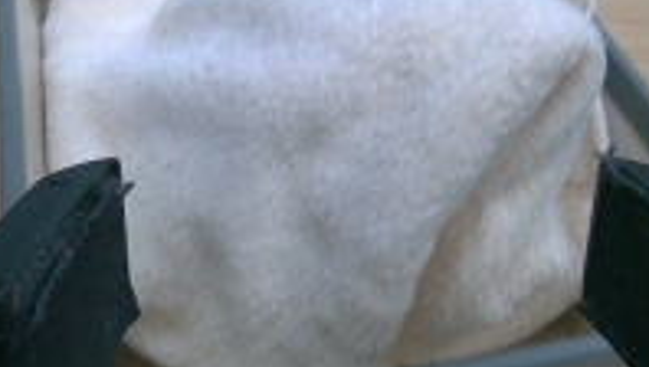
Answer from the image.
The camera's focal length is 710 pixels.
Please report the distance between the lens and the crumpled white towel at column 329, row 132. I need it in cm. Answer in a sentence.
The crumpled white towel at column 329, row 132 appears at a camera distance of 17.2 cm.
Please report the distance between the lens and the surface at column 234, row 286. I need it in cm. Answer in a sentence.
The surface at column 234, row 286 appears at a camera distance of 18.0 cm.
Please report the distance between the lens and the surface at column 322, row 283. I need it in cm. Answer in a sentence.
The surface at column 322, row 283 appears at a camera distance of 17.3 cm.
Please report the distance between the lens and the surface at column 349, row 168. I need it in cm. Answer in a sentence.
The surface at column 349, row 168 appears at a camera distance of 16.9 cm.
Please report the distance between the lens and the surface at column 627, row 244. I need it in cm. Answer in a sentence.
The surface at column 627, row 244 appears at a camera distance of 9.4 cm.
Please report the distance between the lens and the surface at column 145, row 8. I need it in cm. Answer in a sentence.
The surface at column 145, row 8 appears at a camera distance of 26.6 cm.
